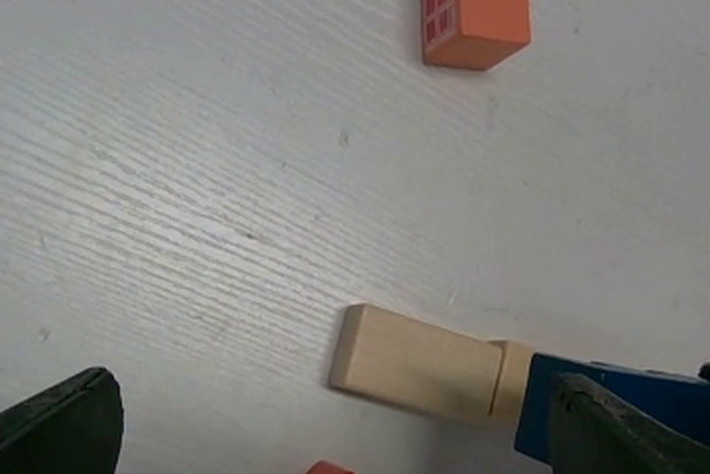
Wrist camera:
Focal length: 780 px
Prompt: In a left-right flipped copy of this picture, which side would the pale tan block located at <402, 362> be on relative to the blue block located at <695, 408>, left or right?
Response: right

Prompt: Excluding the object nearer the right edge of the view, which one remains, the blue block located at <695, 408> or the pale tan block located at <402, 362>?
Response: the pale tan block

